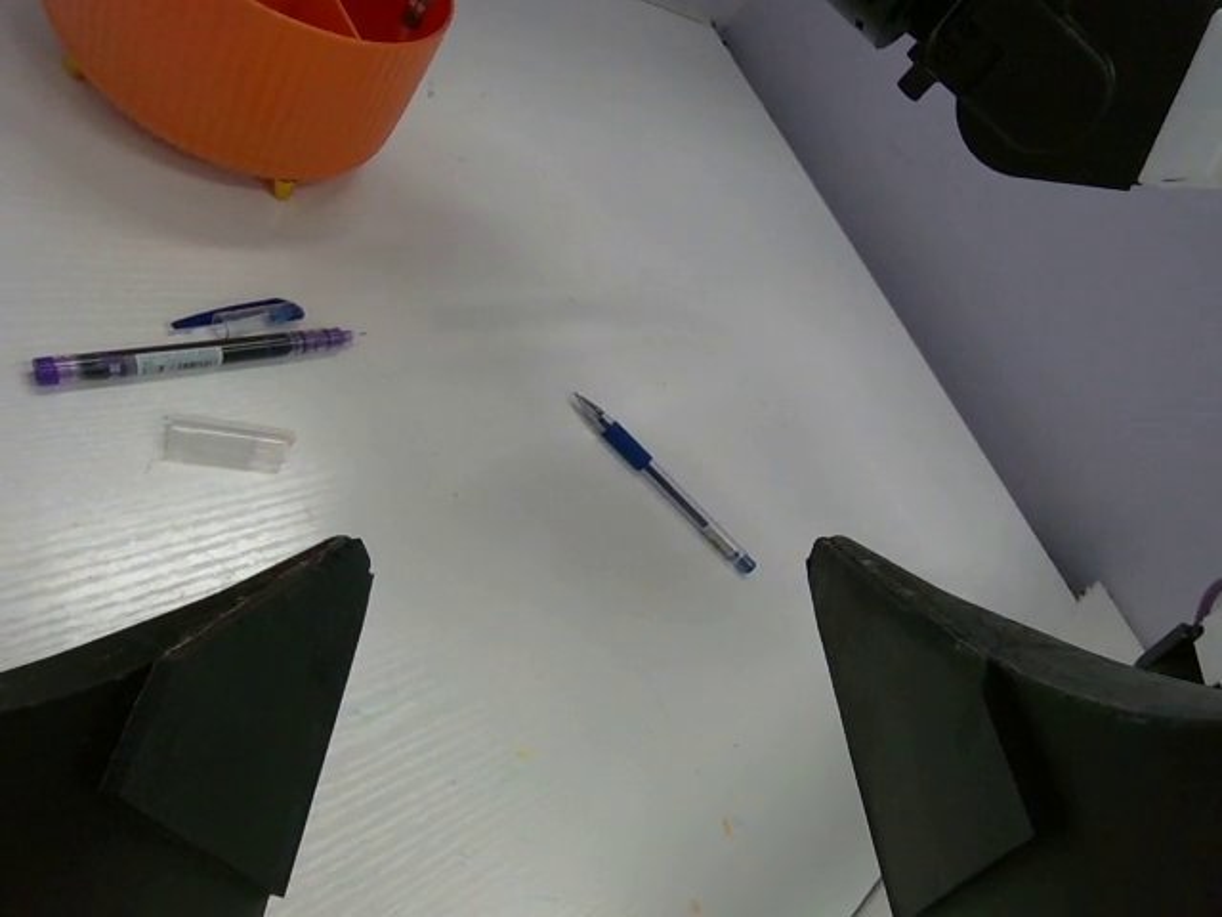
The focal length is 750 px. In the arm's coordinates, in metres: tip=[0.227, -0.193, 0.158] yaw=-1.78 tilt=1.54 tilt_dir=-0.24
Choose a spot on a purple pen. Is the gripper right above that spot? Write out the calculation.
Purple pen: pixel (176, 358)
Spot straight below the gripper: (341, 742)
Gap right in the picture ≈ -0.091 m
Gap up in the picture ≈ 0.122 m
Picture right, in the arm's axes = (cos(yaw), sin(yaw)) = (cos(-1.78), sin(-1.78)) = (-0.208, -0.978)
Picture up, in the arm's axes = (-sin(yaw), cos(yaw)) = (0.978, -0.208)
Move = gap right × picture right + gap up × picture up = -0.091 × (-0.208, -0.978) + 0.122 × (0.978, -0.208) = (0.138, 0.064) m
Goal = tip + move = (0.227, -0.193) + (0.138, 0.064) = (0.365, -0.129) m
Distance to move = √(0.138² + 0.064²) = 0.152 m
Lined up (within 0.02 m)? 0.152 ≥ 0.02, so no
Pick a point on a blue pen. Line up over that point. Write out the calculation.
Blue pen: pixel (621, 440)
Spot straight below the gripper: (341, 742)
Gap right in the picture ≈ 0.109 m
Gap up in the picture ≈ 0.173 m
Picture right, in the arm's axes = (cos(yaw), sin(yaw)) = (cos(-1.78), sin(-1.78)) = (-0.208, -0.978)
Picture up, in the arm's axes = (-sin(yaw), cos(yaw)) = (0.978, -0.208)
Move = gap right × picture right + gap up × picture up = 0.109 × (-0.208, -0.978) + 0.173 × (0.978, -0.208) = (0.147, -0.143) m
Goal = tip + move = (0.227, -0.193) + (0.147, -0.143) = (0.374, -0.336) m
Distance to move = √(0.147² + (-0.143)²) = 0.205 m
Lined up before the move (within 0.02 m)? 0.205 ≥ 0.02, so no
